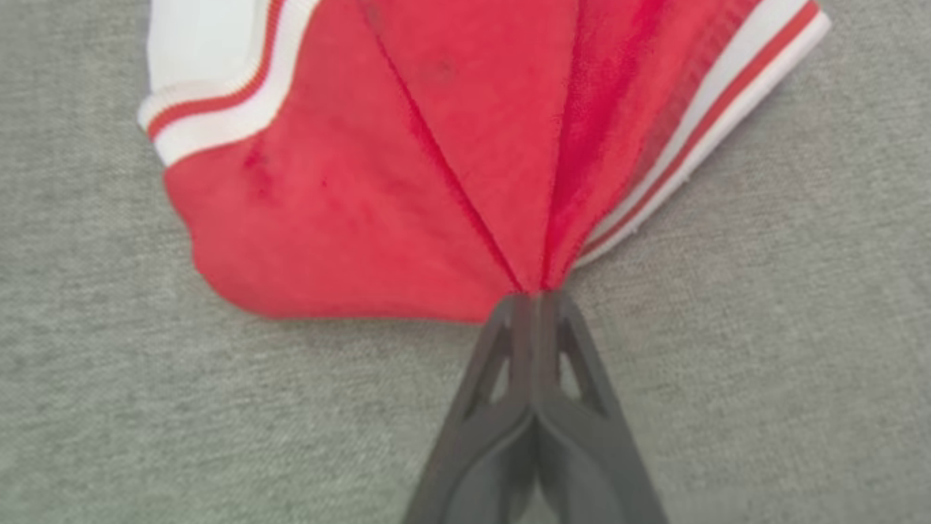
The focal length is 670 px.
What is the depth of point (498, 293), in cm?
11.4
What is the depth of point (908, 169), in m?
0.157
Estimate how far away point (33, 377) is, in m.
0.113
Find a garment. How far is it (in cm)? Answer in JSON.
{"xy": [489, 10], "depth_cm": 12.2}
